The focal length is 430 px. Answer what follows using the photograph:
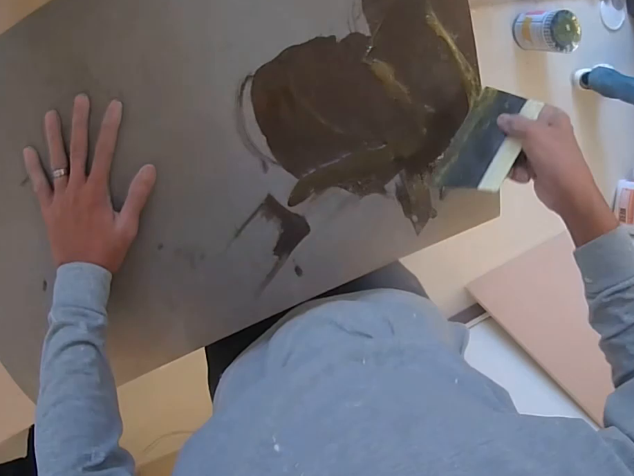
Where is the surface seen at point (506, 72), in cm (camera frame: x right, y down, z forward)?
(66.2, -62.4, 135.8)

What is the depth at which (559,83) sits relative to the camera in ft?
4.793

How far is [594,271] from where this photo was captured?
1.119ft

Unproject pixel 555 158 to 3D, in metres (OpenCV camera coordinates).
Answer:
(0.216, -0.077, 0.343)

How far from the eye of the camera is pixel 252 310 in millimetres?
516

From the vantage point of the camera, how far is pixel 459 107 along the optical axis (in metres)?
0.474

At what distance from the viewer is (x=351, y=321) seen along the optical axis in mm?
508

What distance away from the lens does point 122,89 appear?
396 millimetres

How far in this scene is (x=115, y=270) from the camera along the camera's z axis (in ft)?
1.409

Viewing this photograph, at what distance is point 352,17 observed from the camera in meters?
0.413

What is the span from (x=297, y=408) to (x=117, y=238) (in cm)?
25.5

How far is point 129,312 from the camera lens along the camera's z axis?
471 mm

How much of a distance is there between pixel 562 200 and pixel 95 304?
0.477 meters

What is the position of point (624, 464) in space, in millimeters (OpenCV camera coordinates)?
(164, 130, 165)
